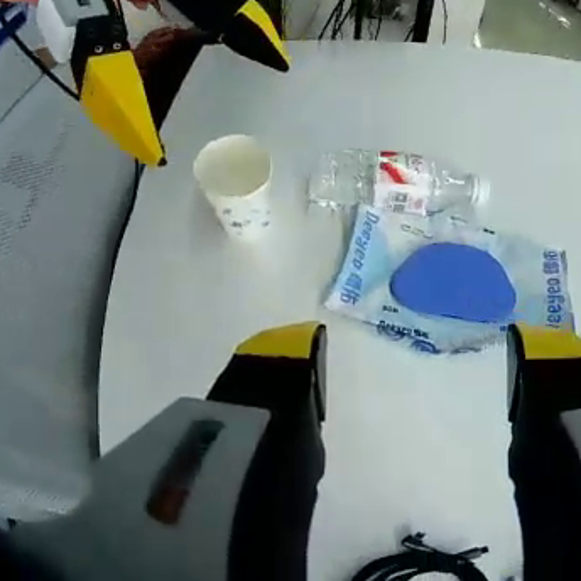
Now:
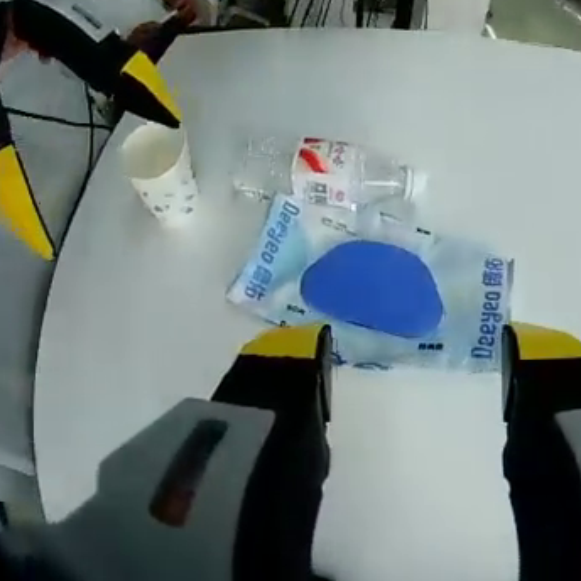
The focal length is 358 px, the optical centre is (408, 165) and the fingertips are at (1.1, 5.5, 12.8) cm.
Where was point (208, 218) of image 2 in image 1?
[285, 231]
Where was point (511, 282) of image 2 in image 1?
[566, 269]
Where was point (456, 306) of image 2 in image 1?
[526, 292]
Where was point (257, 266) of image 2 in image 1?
[350, 272]
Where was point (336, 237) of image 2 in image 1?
[416, 241]
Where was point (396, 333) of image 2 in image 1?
[480, 320]
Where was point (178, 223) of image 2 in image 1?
[256, 237]
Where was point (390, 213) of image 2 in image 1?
[459, 217]
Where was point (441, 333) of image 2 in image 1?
[517, 316]
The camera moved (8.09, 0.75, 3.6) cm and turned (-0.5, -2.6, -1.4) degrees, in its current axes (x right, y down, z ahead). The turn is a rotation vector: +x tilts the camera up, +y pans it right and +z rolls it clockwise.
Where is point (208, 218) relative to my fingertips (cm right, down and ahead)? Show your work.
Match in image 1: (285, 231)
Lens distortion: too large to triangulate
Depth by eye ≈ 29.3 cm
Right of the camera ≈ -18.7 cm
Down from the camera ≈ 4.9 cm
Offset = (right, down, depth) - fingertips = (-18.7, 4.9, 29.3) - (1.1, 5.5, 12.8) = (-19.8, -0.6, 16.5) cm
If I closed now, would that point be between the fingertips? no
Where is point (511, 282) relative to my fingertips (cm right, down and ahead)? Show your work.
Match in image 1: (566, 269)
Lens distortion: too large to triangulate
Depth by eye ≈ 26.8 cm
Right of the camera ≈ 8.3 cm
Down from the camera ≈ 9.4 cm
Offset = (right, down, depth) - fingertips = (8.3, 9.4, 26.8) - (1.1, 5.5, 12.8) = (7.2, 3.9, 14.0) cm
If I closed now, would that point be between the fingertips? no
